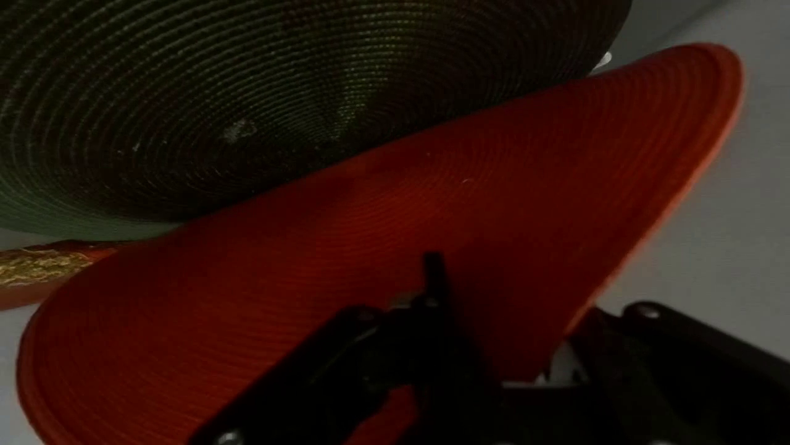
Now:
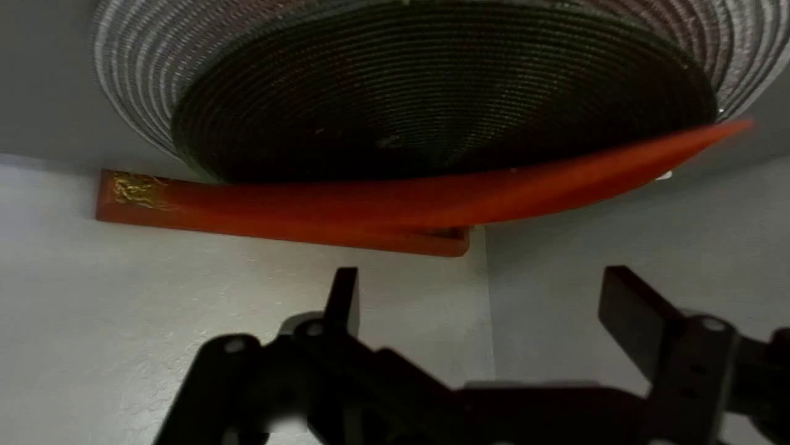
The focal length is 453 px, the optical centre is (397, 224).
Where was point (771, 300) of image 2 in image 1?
[764, 170]
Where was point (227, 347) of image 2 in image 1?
on the gripper
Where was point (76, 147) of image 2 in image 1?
out of view
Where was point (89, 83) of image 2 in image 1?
out of view
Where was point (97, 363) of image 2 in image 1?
out of view
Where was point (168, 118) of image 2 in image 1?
out of view
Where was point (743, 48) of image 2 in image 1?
out of view
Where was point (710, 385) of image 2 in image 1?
on the gripper
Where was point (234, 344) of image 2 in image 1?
on the gripper
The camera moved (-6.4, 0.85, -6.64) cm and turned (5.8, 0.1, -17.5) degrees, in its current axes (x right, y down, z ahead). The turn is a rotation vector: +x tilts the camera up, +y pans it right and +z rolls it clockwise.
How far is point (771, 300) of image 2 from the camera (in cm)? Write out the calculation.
Match in image 1: (764, 170)
Lens distortion: small
Without the rotation = (764, 170) rotated by (-5.8, -0.1, 17.5) degrees = (757, 328)
Parallax in y = 328 - 300 = 28 px
Pixels from centre = 328 - 224 = 104 px
Depth = (focal length · move down - pixels from centre · move ahead) / parallax = (453 · 0.85 - 104 · (-6.64)) / 28 = (385.05 - (-690.56)) / 28 = 1075.61 / 28 = 38.4 cm
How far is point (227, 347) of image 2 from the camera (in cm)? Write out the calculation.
Match in image 1: it moves with the camera, so can't triangulate
Estimated depth ≈ 10.5 cm
